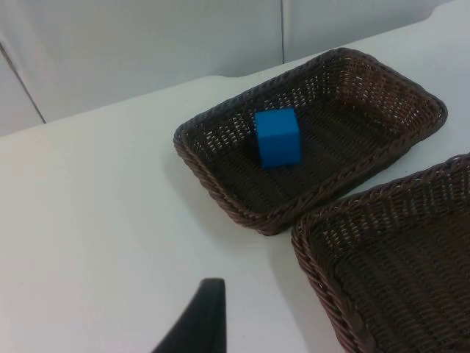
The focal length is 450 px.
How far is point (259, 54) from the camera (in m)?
0.735
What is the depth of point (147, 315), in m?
0.471
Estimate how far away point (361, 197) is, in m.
0.462
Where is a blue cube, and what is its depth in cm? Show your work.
Location: (276, 125)
Opposite edges: (275, 110), (282, 165)
Size in pixels = √((282 − 275)² + (165 − 110)²) = 55 px
True size ≈ 6.7 cm
Depth = focal length × true size ÷ size in pixels = 450 × 6.7 ÷ 55 = 54.8 cm
